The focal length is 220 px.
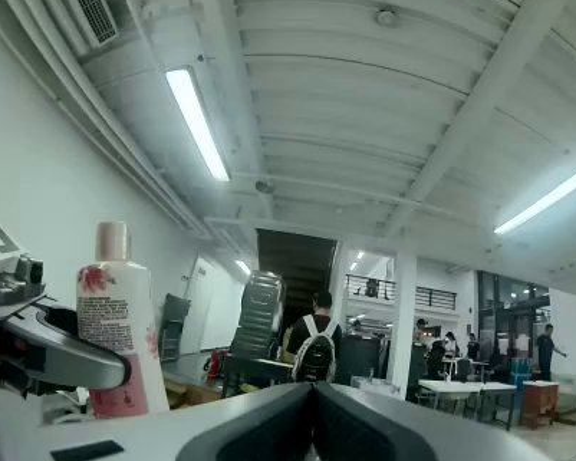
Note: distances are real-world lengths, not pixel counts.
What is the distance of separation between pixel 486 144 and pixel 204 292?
525.0cm

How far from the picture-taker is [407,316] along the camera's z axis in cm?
234.3

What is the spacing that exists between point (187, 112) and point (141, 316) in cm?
177.0

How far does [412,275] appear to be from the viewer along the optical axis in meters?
2.599

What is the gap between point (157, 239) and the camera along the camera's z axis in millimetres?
3164

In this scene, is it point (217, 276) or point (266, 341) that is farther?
point (217, 276)

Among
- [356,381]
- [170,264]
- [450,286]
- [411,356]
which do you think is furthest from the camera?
[450,286]

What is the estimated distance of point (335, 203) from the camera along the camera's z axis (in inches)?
110.40

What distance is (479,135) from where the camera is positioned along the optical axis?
135.8 cm

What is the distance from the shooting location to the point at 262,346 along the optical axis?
8.718 ft

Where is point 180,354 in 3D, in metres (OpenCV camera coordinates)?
(-2.203, 2.306, 3.652)

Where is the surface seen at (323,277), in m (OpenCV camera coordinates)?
(0.636, 0.839, 3.763)

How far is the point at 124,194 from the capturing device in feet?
8.162

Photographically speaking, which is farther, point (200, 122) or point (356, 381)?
point (356, 381)

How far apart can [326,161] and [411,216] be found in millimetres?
1338

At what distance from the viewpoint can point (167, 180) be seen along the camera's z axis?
3014mm

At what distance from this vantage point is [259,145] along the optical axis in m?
2.164

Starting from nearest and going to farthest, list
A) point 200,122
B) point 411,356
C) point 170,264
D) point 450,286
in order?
point 200,122
point 411,356
point 170,264
point 450,286

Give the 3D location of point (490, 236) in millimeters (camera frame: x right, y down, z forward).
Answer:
(2812, -61, 2305)

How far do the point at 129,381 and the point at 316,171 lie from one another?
7.947 ft

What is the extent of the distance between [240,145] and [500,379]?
23.156ft

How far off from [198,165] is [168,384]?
2.814 meters

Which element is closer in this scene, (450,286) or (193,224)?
(193,224)
